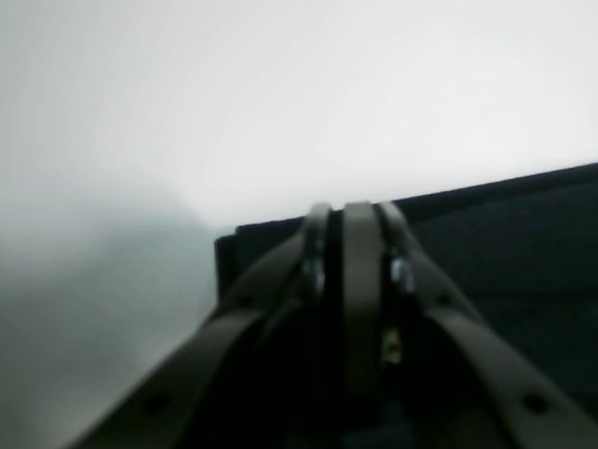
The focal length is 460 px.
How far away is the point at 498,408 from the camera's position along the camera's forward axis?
0.06m

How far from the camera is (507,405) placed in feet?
0.19

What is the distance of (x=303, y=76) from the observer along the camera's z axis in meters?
0.21

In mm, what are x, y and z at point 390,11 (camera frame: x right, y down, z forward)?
(41, -96, 203)

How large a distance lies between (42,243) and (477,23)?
8.85 inches

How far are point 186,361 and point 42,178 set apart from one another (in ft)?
0.64

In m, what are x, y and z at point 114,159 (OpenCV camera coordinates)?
(-0.086, -0.030, 0.226)

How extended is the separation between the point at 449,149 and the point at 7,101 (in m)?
0.22

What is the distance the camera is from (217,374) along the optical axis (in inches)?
2.73

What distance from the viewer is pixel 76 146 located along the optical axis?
23.1cm

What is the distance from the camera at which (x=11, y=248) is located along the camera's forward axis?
0.23 m

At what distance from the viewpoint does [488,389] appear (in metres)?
0.06

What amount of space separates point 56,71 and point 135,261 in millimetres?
103

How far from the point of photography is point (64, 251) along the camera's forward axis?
22.6cm

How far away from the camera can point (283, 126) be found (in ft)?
0.69

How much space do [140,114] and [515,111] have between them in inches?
6.73

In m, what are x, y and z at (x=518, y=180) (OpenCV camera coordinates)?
(0.087, -0.017, 0.172)

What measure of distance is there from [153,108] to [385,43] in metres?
0.11
